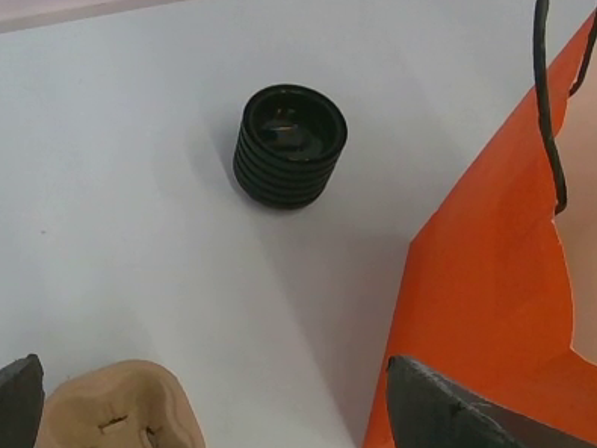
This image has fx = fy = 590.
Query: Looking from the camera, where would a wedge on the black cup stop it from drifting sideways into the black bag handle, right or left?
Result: right
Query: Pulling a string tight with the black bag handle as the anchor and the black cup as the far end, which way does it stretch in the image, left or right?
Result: left
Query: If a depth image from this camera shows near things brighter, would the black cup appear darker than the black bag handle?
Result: yes
